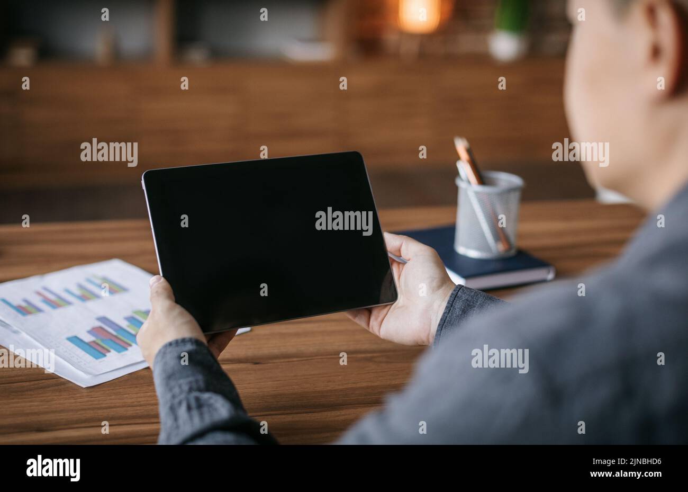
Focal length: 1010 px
What's the minimum gripper opening that fits around the mesh pen holder?
Approximately 0.08m.
depth of the mesh pen holder
Approximately 1.26m.
How long does the mesh pen holder measure from end to end?
Approximately 0.11m.
